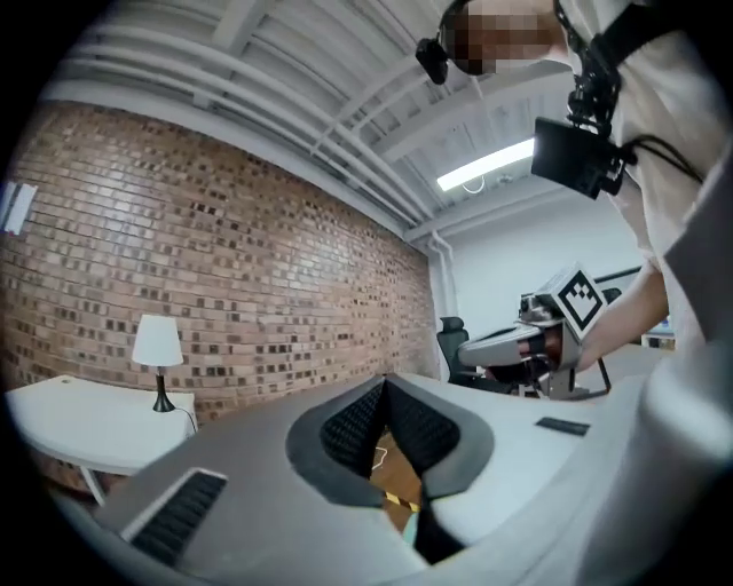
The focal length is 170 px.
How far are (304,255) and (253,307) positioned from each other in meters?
0.503

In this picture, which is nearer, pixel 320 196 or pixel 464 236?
pixel 320 196

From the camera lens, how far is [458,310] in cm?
226.5

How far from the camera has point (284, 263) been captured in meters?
1.063

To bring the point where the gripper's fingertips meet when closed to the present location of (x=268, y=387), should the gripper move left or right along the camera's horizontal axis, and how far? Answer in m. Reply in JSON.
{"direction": "left", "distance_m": 0.610}

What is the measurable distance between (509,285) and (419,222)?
1505 mm

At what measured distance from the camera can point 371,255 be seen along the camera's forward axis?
5.803ft

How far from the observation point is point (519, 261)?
74.86 inches

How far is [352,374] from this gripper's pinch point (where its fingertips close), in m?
1.361

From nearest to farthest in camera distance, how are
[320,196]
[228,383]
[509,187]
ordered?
[228,383]
[320,196]
[509,187]

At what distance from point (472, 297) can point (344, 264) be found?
6.182ft

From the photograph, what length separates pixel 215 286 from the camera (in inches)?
28.62

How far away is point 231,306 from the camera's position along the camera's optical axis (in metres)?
0.777

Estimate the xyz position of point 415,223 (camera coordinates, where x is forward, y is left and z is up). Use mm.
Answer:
(2217, -569, 887)

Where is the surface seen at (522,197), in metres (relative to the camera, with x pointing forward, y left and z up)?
(1.472, -1.732, 1.063)

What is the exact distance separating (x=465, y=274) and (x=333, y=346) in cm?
212.0

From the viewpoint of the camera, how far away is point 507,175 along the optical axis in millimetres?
1222

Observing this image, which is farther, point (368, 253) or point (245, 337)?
point (368, 253)

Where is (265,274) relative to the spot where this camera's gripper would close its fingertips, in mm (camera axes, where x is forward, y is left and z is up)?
(842, 670, 145)

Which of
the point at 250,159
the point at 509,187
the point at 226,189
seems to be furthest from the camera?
the point at 509,187

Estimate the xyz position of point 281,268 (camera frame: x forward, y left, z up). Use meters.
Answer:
(1.039, 0.599, 0.134)

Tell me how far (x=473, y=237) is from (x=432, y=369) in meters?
2.074

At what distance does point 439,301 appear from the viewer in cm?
271.7

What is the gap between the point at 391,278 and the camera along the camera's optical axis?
6.432 feet

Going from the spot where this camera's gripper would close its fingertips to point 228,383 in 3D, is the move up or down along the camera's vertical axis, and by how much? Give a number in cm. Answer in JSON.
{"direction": "down", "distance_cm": 44.3}

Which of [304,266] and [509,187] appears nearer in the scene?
[304,266]

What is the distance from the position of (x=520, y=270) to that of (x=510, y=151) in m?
1.567
